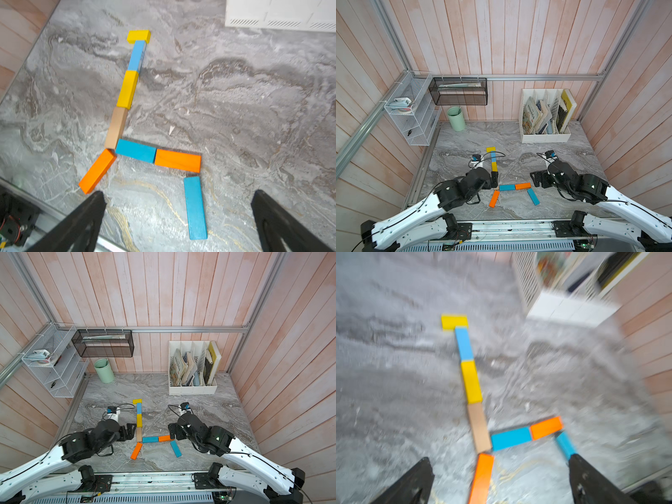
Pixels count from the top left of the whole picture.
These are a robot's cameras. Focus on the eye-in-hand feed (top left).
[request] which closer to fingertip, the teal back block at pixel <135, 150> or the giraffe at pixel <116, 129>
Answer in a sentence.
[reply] Looking at the teal back block at pixel <135, 150> and the giraffe at pixel <116, 129>, the one closer to the robot's fingers is the teal back block.
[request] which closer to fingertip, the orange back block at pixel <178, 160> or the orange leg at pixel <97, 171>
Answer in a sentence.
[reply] Looking at the orange back block at pixel <178, 160> and the orange leg at pixel <97, 171>, the one closer to the robot's fingers is the orange back block.
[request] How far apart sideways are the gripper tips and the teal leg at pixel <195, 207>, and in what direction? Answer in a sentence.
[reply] For the fingers to line up with the teal leg at pixel <195, 207>, the hand should shift 2.6 centimetres right.
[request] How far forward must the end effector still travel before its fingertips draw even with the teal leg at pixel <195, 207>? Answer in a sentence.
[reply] To be level with the teal leg at pixel <195, 207>, the gripper must still advance 11.0 centimetres.
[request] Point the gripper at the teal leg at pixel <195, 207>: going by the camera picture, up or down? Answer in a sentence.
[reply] To point straight at the teal leg at pixel <195, 207>, the robot's hand shifts in its camera picture down.
